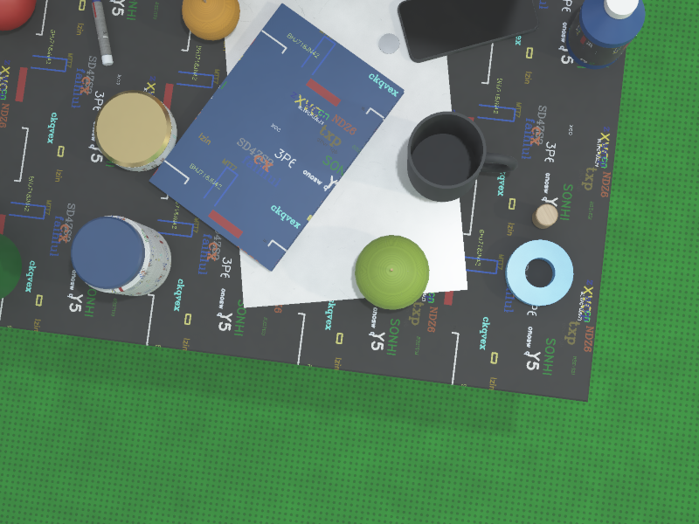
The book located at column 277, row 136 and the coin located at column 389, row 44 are 16.1 centimeters apart.
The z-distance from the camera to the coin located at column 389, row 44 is 107.4 centimeters.
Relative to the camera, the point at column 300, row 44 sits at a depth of 106.8 centimeters.
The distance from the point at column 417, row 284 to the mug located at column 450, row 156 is 15.8 centimeters.
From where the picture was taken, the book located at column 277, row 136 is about 106.2 centimeters away.
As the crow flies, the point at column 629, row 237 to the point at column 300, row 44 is 99.9 centimeters.
